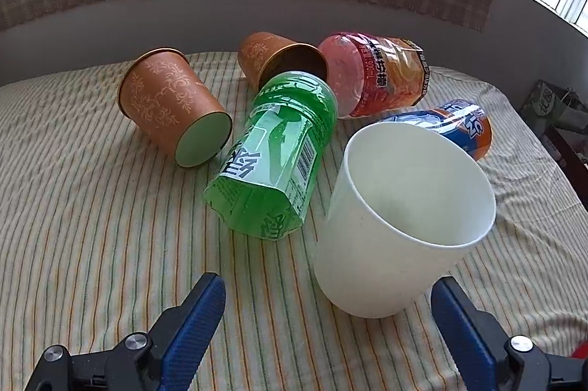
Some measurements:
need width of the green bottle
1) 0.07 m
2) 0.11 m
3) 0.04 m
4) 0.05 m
4) 0.05 m
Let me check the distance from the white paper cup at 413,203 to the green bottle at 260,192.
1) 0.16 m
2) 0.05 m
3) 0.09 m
3) 0.09 m
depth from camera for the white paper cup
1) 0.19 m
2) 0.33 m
1) 0.19 m
